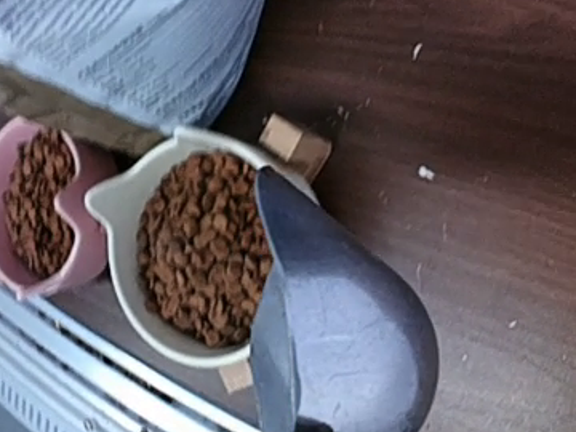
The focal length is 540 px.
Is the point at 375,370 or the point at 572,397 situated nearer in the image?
the point at 375,370

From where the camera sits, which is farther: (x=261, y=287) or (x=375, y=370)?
(x=261, y=287)

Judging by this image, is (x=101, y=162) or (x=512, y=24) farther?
(x=101, y=162)

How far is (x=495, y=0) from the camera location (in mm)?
268

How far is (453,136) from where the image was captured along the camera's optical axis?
28.1cm

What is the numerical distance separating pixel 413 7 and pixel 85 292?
0.308m

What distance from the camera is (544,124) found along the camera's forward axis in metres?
0.259

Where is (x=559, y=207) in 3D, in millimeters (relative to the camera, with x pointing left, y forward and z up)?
(-140, 256, 3)

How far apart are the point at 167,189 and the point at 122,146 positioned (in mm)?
38

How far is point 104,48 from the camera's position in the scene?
8.38 inches

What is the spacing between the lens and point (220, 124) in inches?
13.55

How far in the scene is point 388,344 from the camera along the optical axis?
0.100 m

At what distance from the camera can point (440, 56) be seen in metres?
0.283

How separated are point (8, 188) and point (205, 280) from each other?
20.3cm

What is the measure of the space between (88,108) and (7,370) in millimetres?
316

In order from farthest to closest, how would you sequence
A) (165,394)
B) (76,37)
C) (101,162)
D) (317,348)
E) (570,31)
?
(165,394) → (101,162) → (570,31) → (76,37) → (317,348)

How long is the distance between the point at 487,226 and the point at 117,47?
0.663 feet

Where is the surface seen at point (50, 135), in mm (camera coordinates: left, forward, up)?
(173, 366, 57)

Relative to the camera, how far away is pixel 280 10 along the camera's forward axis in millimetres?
325

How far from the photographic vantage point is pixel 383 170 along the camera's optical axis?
0.298 meters

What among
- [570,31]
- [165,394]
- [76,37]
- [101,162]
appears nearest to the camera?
[76,37]

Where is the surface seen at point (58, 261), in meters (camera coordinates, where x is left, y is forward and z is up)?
(0.162, 0.362, -0.034)

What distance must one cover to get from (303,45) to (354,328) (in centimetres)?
25.3
